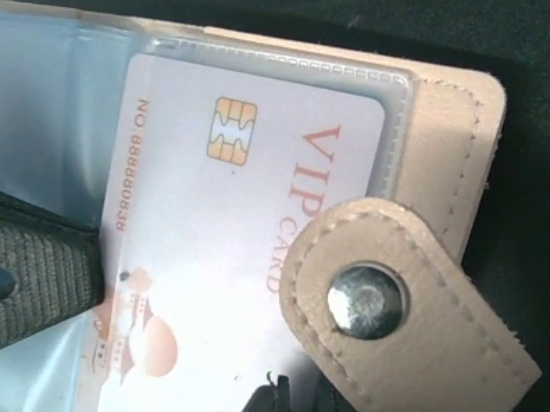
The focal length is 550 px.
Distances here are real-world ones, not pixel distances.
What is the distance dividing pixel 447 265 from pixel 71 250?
78mm

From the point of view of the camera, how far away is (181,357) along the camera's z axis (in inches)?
4.27

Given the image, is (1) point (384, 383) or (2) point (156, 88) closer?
(1) point (384, 383)

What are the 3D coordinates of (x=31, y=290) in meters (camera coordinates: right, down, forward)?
(-0.049, 0.017, 0.110)

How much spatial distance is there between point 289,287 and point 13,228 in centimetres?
6.4

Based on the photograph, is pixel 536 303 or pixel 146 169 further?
pixel 146 169

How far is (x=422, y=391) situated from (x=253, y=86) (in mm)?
60

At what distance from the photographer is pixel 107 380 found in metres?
0.12

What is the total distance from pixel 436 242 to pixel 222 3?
8.5cm

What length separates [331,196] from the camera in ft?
0.30

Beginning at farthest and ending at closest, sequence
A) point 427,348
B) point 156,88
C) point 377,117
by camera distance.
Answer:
1. point 156,88
2. point 377,117
3. point 427,348

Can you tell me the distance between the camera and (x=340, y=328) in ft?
0.22

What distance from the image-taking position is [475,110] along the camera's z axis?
0.269 ft

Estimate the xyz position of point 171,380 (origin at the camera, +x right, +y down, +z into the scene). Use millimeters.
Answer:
(-21, 36, 110)

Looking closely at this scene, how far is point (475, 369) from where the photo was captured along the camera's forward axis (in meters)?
0.07

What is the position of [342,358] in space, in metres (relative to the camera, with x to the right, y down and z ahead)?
(0.009, 0.020, 0.069)

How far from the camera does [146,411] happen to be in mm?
114

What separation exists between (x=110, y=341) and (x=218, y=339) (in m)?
0.03

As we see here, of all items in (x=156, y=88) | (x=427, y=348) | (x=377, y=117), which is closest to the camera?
(x=427, y=348)

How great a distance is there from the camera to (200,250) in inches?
4.16

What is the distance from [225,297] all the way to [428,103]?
0.165 ft

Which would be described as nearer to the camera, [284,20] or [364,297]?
[364,297]

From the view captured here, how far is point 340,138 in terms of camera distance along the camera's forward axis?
9.0 centimetres
